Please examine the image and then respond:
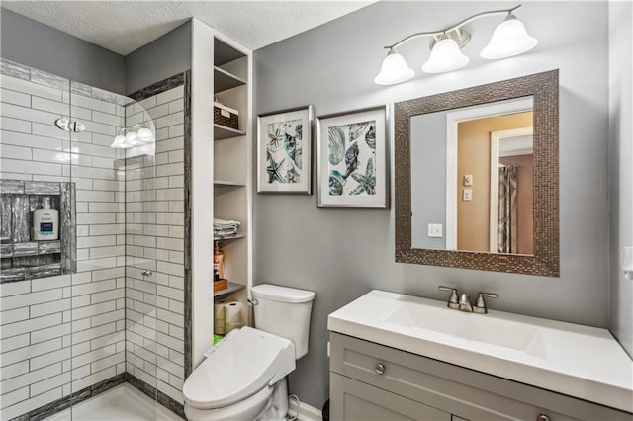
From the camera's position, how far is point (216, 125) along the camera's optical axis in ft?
6.28

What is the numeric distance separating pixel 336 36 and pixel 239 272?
5.42 ft

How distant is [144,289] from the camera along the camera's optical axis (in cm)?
203

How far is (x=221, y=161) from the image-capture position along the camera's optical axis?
223 cm

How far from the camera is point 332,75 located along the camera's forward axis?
1.77 metres

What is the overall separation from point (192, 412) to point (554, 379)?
1414mm

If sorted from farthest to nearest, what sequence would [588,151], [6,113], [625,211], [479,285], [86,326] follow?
[86,326] > [6,113] > [479,285] > [588,151] > [625,211]

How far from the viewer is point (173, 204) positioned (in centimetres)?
186

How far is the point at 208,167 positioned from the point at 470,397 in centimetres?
169

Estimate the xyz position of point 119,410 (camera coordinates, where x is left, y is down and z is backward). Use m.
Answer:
(1.30, 1.32, -1.97)

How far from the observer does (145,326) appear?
202 cm

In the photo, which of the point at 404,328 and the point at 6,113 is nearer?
the point at 404,328

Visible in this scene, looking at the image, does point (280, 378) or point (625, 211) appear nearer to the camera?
point (625, 211)

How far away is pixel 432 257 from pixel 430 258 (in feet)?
0.04

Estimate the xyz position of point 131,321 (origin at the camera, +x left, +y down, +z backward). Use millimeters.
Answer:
(1290, 774, -2080)

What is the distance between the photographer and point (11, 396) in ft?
5.29

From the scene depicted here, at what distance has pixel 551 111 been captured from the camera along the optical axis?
118 centimetres

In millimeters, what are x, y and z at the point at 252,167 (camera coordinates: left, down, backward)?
(452, -305, -2119)

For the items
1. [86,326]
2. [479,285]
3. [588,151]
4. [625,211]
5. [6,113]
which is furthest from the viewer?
[86,326]

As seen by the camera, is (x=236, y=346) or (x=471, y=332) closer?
(x=471, y=332)

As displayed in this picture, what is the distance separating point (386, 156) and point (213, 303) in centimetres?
139

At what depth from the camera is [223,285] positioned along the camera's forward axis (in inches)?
79.5

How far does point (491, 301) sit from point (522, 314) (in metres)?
0.12
